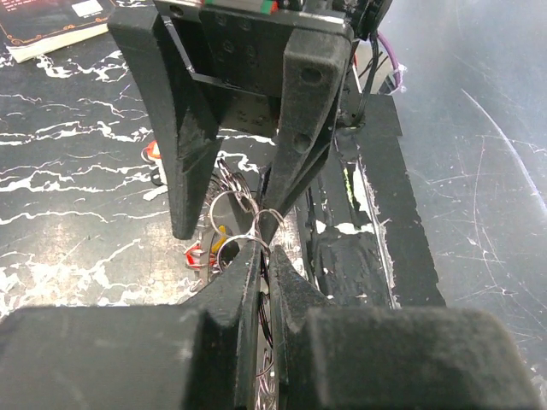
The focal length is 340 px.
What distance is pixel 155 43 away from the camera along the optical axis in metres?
0.131

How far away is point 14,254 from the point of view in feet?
1.000

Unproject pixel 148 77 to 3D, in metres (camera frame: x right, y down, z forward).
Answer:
(-0.052, -0.057, 0.146)

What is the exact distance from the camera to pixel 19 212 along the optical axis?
1.052ft

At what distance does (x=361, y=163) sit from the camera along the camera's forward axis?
0.386 meters

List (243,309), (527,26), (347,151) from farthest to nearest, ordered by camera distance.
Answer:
(527,26)
(347,151)
(243,309)

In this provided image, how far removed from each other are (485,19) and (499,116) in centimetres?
20.2

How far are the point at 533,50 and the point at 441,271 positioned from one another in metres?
0.416

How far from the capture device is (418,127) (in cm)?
42.0

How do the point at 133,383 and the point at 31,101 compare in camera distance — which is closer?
the point at 133,383

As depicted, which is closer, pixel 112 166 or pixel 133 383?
pixel 133 383

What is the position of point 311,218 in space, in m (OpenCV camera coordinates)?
(0.047, 0.012, 0.356)

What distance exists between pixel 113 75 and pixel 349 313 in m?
0.449

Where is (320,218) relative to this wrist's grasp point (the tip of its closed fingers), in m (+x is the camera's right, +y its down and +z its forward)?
(0.058, -0.007, 0.208)

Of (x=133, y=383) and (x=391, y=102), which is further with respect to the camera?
(x=391, y=102)

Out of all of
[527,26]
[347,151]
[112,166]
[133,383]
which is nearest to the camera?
[133,383]

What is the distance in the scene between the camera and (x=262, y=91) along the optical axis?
167 mm

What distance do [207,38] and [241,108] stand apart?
52 mm

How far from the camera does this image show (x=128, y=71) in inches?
15.97

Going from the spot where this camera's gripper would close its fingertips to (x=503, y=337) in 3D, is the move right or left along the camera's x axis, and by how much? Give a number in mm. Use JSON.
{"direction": "right", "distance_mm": 25}

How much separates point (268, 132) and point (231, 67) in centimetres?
6.0

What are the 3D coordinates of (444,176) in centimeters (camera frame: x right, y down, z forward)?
(20.9, -3.6, 39.3)

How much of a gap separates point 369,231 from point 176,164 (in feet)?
0.799

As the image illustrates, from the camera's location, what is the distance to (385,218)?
0.360 meters

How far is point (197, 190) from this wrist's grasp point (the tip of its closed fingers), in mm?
71

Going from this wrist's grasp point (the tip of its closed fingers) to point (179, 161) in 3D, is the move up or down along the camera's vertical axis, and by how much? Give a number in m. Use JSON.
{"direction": "up", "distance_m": 0.042}

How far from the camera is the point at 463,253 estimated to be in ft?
1.168
